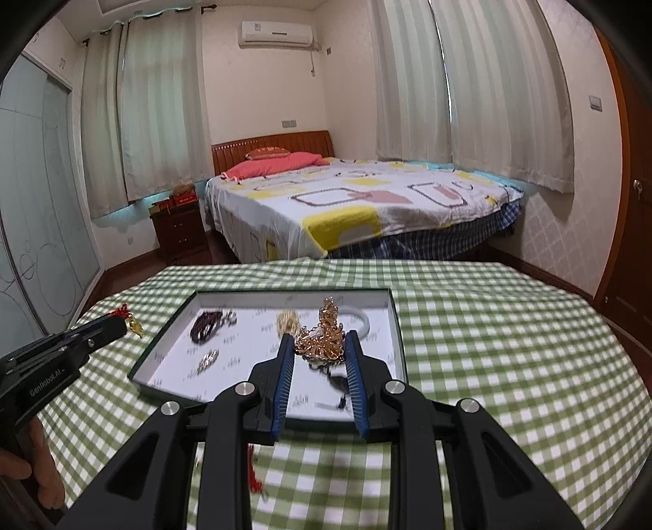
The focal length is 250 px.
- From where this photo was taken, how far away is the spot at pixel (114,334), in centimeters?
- Around 13.9 cm.
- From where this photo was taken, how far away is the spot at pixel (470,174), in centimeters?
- Around 127.0 cm.
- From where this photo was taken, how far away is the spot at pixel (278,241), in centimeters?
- Around 70.9 cm.
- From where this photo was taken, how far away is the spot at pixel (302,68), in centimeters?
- Around 213.2 cm.
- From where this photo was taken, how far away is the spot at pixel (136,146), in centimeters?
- Around 159.9 cm.
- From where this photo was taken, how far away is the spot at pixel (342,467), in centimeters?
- Around 17.5 cm.
